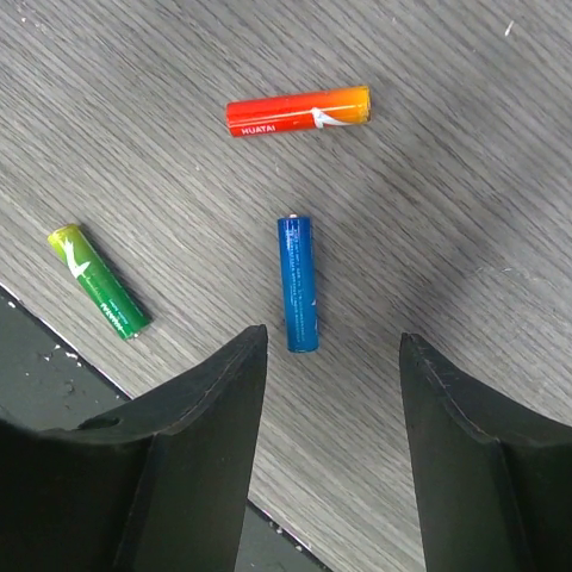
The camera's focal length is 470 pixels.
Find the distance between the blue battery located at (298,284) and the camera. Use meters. 0.144
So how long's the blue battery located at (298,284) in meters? 0.043
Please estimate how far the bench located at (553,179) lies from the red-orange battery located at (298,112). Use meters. 0.077
